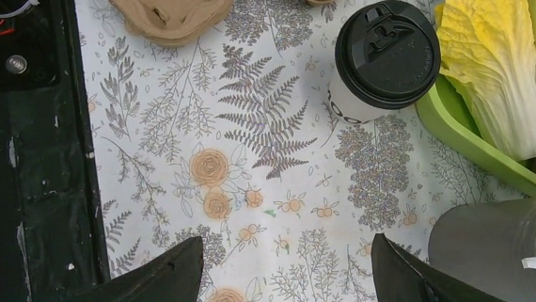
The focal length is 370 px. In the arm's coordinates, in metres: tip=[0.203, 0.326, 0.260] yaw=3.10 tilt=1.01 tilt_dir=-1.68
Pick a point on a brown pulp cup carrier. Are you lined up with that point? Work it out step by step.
Brown pulp cup carrier: pixel (168, 5)
Going straight down, the gripper lands at: (263, 246)
Gap right in the picture ≈ -0.103 m
Gap up in the picture ≈ 0.248 m
Picture right, in the arm's axes = (cos(yaw), sin(yaw)) = (cos(3.10), sin(3.10)) = (-0.999, 0.042)
Picture up, in the arm's axes = (-sin(yaw), cos(yaw)) = (-0.042, -0.999)
Move = gap right · picture right + gap up · picture up = -0.103 · (-0.999, 0.042) + 0.248 · (-0.042, -0.999) = (0.092, -0.252) m
Goal = tip + move = (0.203, 0.326) + (0.092, -0.252) = (0.295, 0.074) m
Length of the move = √(0.092² + (-0.252)²) = 0.268 m
Lined up (within 0.02 m)? 0.268 ≥ 0.02, so no
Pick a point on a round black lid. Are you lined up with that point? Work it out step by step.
Round black lid: pixel (387, 55)
Going straight down, the gripper lands at: (263, 246)
Gap right in the picture ≈ 0.094 m
Gap up in the picture ≈ 0.154 m
Picture right, in the arm's axes = (cos(yaw), sin(yaw)) = (cos(3.10), sin(3.10)) = (-0.999, 0.042)
Picture up, in the arm's axes = (-sin(yaw), cos(yaw)) = (-0.042, -0.999)
Move = gap right · picture right + gap up · picture up = 0.094 · (-0.999, 0.042) + 0.154 · (-0.042, -0.999) = (-0.100, -0.150) m
Goal = tip + move = (0.203, 0.326) + (-0.100, -0.150) = (0.103, 0.176) m
Length of the move = √((-0.100)² + (-0.150)²) = 0.180 m
Lined up (within 0.02 m)? 0.180 ≥ 0.02, so no
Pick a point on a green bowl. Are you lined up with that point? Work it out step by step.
Green bowl: pixel (444, 113)
Going straight down, the gripper lands at: (263, 246)
Gap right in the picture ≈ 0.161 m
Gap up in the picture ≈ 0.122 m
Picture right, in the arm's axes = (cos(yaw), sin(yaw)) = (cos(3.10), sin(3.10)) = (-0.999, 0.042)
Picture up, in the arm's axes = (-sin(yaw), cos(yaw)) = (-0.042, -0.999)
Move = gap right · picture right + gap up · picture up = 0.161 · (-0.999, 0.042) + 0.122 · (-0.042, -0.999) = (-0.166, -0.115) m
Goal = tip + move = (0.203, 0.326) + (-0.166, -0.115) = (0.037, 0.211) m
Length of the move = √((-0.166)² + (-0.115)²) = 0.202 m
Lined up (within 0.02 m)? 0.202 ≥ 0.02, so no
